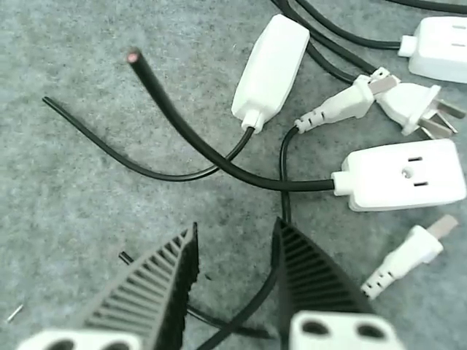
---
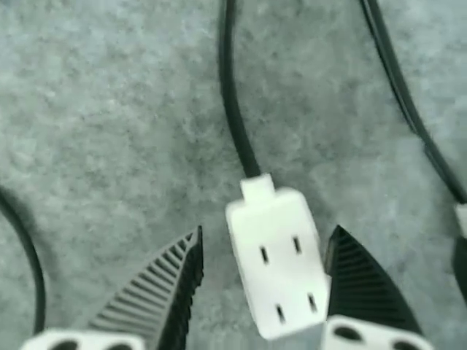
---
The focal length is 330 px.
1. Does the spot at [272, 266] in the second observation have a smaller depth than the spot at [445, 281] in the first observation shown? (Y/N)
Y.
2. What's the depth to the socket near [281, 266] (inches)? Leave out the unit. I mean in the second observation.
4.5
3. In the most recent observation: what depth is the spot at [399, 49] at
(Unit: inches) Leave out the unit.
5.0
